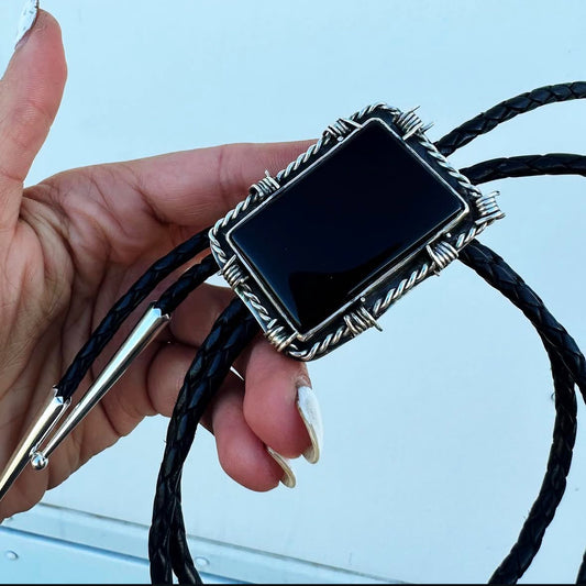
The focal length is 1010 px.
the silver setting at pixel x=386, y=283 max extent = 2.3in
the silver setting at pixel x=386, y=283 width across = 1.6in
the polished gemstone measured length = 1.9in
required jaw opening for the polished gemstone = 1.2in
